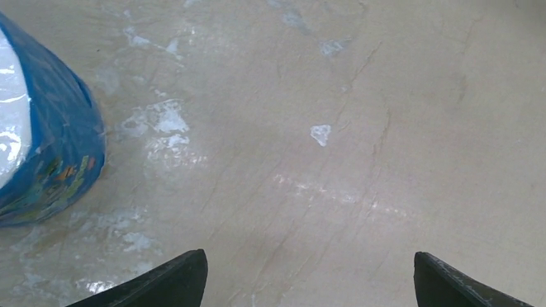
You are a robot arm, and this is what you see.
Q1. how far is the blue-wrapped roll at (38, 132) off the gripper centerline, left or right? Tell me briefly.
A1. Around 11.5 centimetres left.

Q2. How far does the arm still need to advance before the fingertips are even with the blue-wrapped roll at (38, 132)? Tell me briefly.
A2. Approx. 4.0 centimetres.

